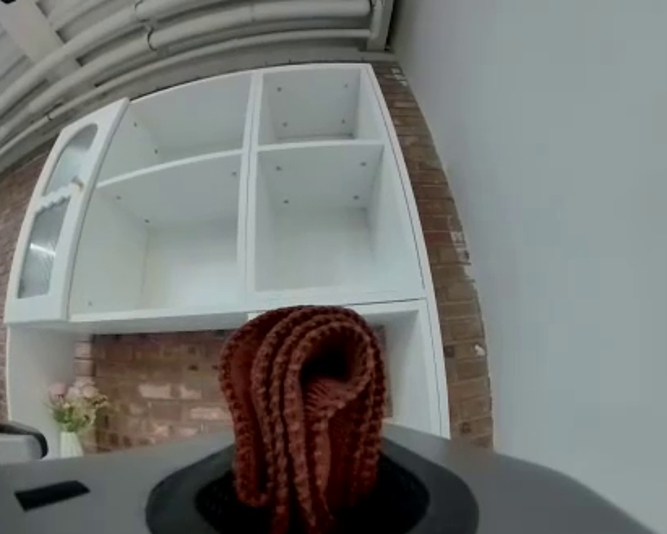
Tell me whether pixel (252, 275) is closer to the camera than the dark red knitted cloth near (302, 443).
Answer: No
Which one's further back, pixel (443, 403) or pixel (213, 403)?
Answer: Pixel (213, 403)
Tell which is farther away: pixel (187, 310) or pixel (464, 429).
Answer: Pixel (464, 429)
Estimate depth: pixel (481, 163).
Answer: 671 millimetres
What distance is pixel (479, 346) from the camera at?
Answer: 669 millimetres
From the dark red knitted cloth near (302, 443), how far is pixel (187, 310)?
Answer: 379 millimetres
